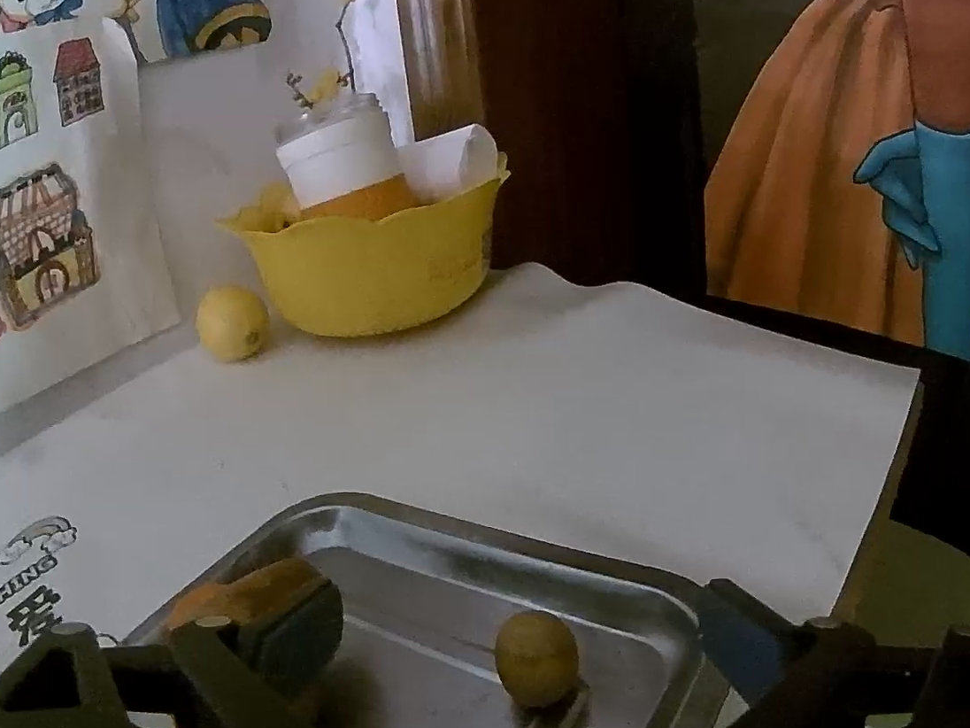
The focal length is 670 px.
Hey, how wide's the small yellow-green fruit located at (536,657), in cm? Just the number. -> 2.5
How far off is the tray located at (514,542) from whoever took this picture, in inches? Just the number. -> 9.6
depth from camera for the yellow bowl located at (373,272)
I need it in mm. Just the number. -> 406
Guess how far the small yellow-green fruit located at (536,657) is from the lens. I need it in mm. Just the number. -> 186
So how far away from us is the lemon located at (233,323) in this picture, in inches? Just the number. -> 17.2
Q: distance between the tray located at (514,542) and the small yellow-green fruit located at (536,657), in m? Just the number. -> 0.062
